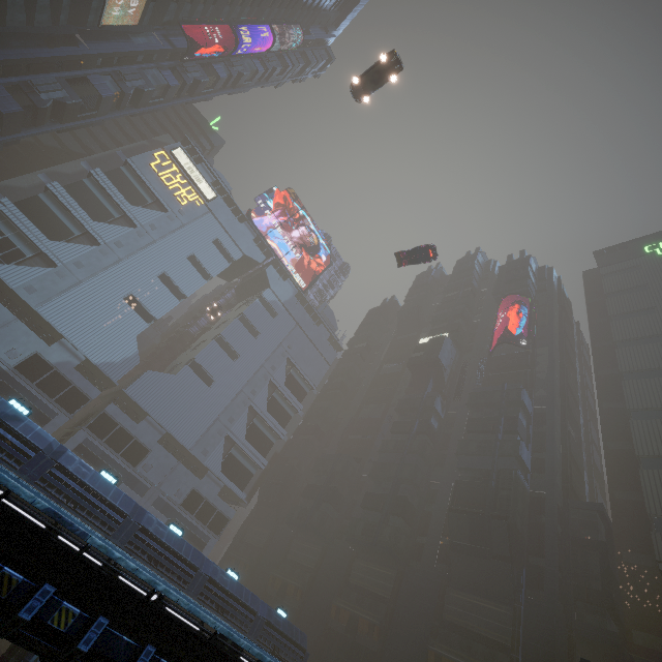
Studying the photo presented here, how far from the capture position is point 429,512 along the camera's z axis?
134 feet

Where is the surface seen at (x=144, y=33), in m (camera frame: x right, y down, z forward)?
(-26.93, -42.90, 47.75)

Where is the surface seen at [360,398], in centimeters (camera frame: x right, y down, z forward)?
(617, 1419, 6931)

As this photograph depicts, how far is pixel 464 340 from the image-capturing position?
63.2 metres

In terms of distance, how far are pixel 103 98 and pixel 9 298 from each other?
29030 mm

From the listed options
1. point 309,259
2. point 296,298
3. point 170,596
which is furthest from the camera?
point 309,259

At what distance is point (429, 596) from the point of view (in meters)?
33.5

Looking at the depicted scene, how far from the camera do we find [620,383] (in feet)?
141

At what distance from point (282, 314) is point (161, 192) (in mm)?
28359

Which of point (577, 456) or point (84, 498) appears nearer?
point (84, 498)

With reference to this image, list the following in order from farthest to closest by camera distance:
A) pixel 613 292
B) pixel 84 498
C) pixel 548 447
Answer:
1. pixel 613 292
2. pixel 548 447
3. pixel 84 498

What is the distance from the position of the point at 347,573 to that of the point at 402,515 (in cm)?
990

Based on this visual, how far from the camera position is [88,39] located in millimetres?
41812

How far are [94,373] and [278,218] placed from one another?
43969mm

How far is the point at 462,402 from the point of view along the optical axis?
51906 mm

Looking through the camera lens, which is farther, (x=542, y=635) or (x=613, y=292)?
(x=613, y=292)

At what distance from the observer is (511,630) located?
27984 mm

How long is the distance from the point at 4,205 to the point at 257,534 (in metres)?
56.8

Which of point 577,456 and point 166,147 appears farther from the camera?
point 166,147

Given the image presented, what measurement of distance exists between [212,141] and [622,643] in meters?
103

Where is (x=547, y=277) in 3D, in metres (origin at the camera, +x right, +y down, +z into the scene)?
(42.55, -10.46, 65.00)

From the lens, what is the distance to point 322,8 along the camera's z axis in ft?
251

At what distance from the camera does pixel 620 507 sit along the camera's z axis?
33000 millimetres
